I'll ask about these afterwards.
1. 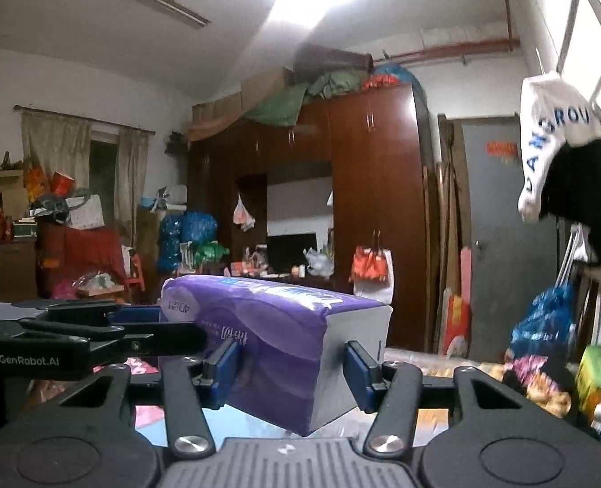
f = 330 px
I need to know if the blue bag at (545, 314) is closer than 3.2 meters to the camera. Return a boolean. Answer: true
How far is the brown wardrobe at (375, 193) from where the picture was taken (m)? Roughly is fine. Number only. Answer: 2.6
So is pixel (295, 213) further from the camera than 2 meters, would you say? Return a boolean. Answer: true
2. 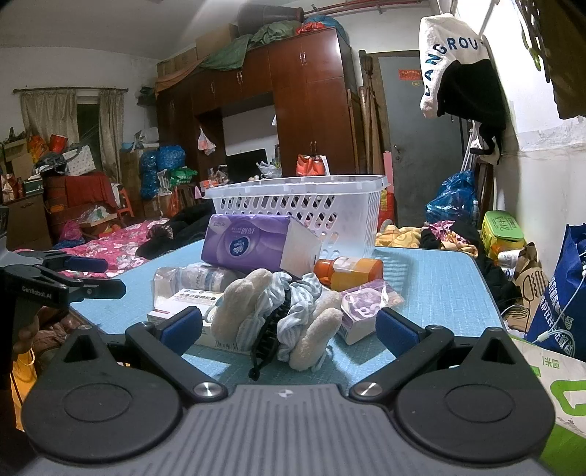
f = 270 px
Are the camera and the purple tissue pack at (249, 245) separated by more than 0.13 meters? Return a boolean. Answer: true
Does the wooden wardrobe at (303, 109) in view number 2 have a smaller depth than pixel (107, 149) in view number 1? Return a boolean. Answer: true
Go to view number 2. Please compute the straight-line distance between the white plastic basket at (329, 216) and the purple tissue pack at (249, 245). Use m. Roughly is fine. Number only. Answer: 0.1
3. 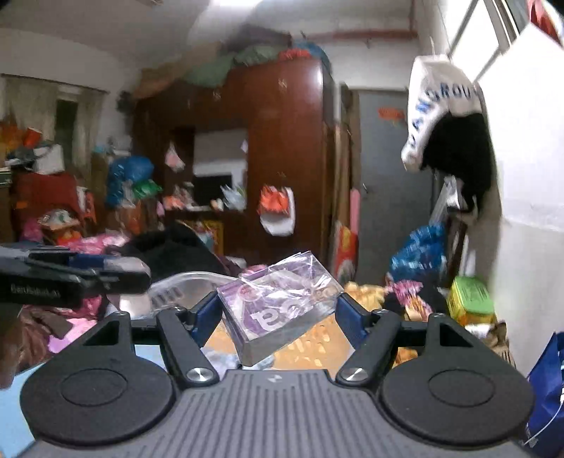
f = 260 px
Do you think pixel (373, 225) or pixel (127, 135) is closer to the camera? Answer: pixel (373, 225)
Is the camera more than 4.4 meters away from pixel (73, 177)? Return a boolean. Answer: false
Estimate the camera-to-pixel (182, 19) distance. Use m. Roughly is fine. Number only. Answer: 2.3
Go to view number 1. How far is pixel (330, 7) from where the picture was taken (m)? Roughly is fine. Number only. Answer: 2.5
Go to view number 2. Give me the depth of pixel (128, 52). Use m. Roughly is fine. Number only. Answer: 2.9
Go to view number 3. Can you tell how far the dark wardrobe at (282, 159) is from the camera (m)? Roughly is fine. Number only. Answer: 2.5
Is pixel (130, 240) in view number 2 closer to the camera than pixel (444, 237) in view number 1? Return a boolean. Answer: true
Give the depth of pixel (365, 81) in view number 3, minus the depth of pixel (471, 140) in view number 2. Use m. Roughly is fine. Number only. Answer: 1.2
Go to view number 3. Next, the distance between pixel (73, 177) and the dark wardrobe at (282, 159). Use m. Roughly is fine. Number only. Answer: 2.6
